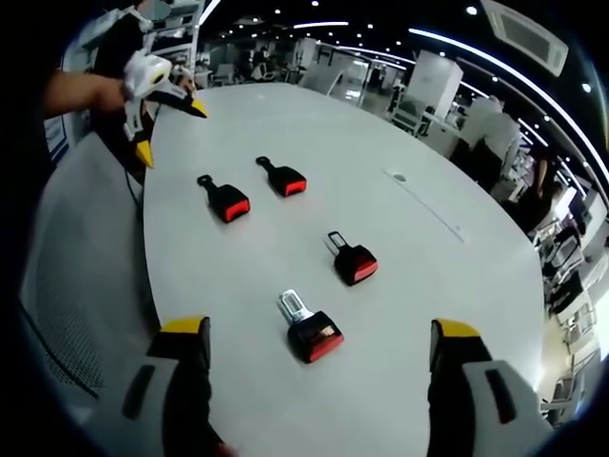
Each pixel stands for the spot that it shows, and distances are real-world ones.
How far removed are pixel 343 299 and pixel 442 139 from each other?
302.8 cm

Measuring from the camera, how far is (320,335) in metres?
0.192

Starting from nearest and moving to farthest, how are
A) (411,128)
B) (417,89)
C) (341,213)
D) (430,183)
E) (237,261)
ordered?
(237,261)
(341,213)
(430,183)
(411,128)
(417,89)

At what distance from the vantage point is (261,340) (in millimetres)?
198

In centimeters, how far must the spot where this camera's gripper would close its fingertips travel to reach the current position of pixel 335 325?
9.3

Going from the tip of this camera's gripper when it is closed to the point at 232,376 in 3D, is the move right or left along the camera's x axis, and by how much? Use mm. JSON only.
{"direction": "left", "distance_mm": 88}

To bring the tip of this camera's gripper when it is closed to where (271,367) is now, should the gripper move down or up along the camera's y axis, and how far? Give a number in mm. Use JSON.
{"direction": "down", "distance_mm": 83}

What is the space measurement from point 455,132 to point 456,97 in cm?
209.7

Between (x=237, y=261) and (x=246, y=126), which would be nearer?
(x=237, y=261)

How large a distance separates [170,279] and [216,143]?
1.363ft

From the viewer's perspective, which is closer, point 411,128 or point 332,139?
point 332,139

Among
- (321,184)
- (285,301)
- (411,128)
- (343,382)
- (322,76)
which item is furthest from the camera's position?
(411,128)

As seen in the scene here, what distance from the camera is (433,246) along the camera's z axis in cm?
35.4

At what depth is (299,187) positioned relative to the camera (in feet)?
1.198

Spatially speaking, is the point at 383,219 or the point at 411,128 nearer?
the point at 383,219

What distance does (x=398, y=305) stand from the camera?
0.257m

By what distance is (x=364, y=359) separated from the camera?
201 mm

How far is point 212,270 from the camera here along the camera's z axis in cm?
24.2

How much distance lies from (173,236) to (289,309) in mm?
211

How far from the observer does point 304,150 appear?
1.676ft

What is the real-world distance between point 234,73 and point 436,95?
481.1 cm

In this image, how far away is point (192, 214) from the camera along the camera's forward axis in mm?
297

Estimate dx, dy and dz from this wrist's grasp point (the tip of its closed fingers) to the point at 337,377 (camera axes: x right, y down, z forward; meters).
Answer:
(0.025, 0.100, 0.057)

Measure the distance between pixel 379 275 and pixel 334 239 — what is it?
0.295 ft

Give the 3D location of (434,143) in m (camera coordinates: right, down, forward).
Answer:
(1.793, -1.315, 2.330)

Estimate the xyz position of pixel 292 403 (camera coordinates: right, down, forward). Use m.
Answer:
(-0.020, 0.179, 0.155)

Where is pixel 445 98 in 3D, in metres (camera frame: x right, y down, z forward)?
(2.908, -2.920, 2.885)
